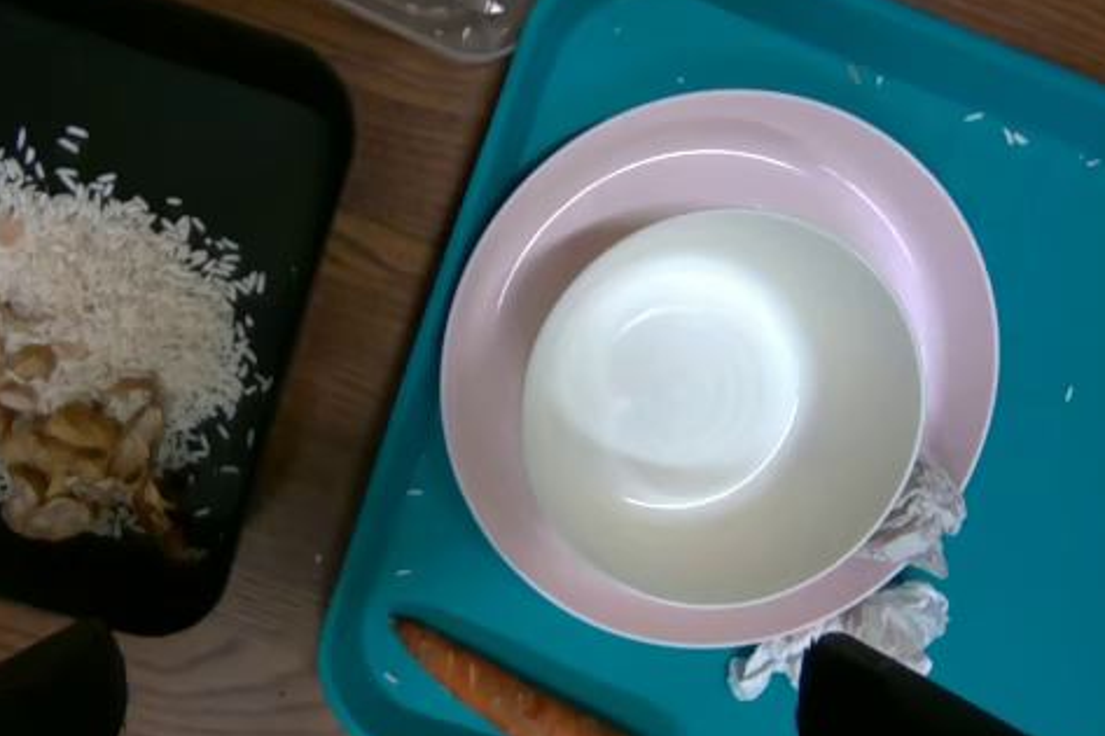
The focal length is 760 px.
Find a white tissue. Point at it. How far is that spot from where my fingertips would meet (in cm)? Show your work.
Where the fingertips would meet: at (457, 662), depth: about 9.5 cm
White tissue: at (926, 517), depth: about 24.0 cm
Ahead = object depth - fingertip depth = 24.0 - 9.5 = 14.5 cm
Right of the fingertips: about 14.8 cm
Down from the fingertips: about 0.6 cm
Straight-line distance = sqrt(ahead^2 + right^2 + down^2) = sqrt(14.5^2 + 14.8^2 + 0.6^2) = 20.7 cm
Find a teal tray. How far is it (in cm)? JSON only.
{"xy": [1073, 650], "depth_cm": 29.3}
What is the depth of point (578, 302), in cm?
25.4
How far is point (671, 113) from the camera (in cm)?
23.8
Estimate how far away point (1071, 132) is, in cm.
25.6
